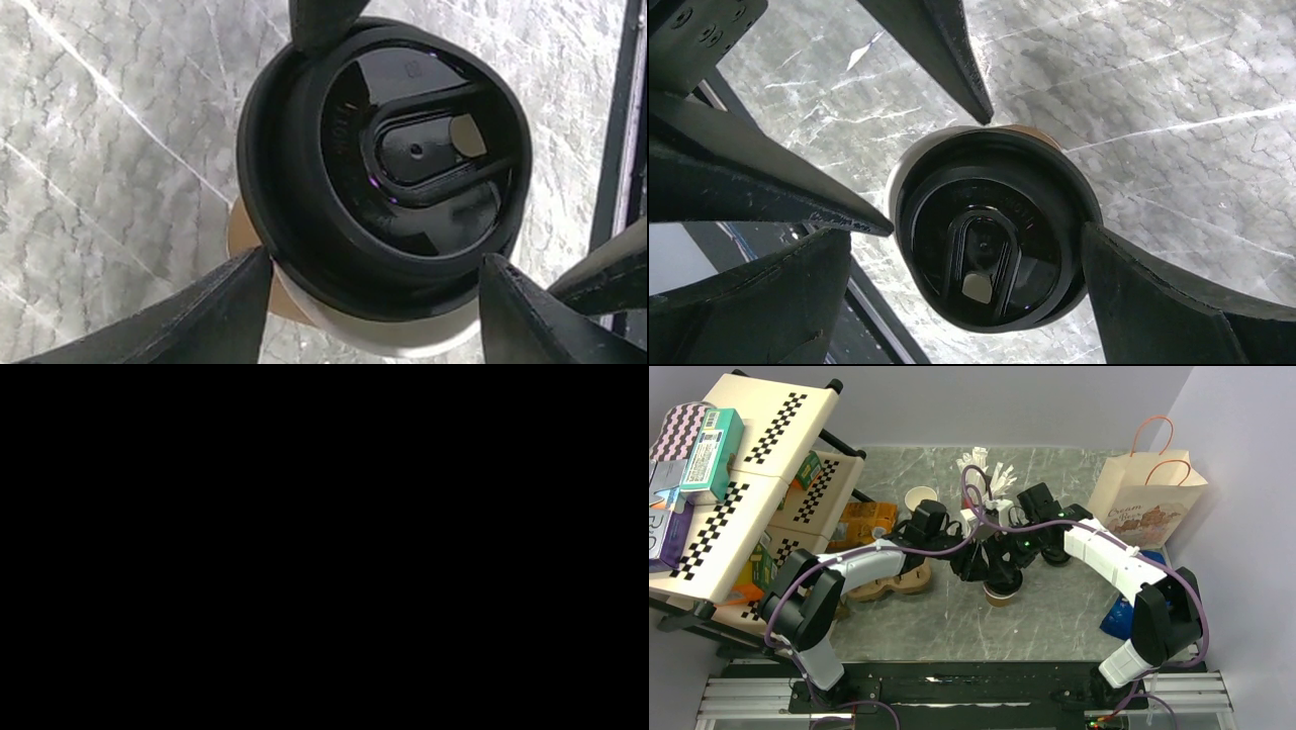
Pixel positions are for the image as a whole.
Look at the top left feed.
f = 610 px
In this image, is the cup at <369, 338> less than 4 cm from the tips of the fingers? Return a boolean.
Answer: True
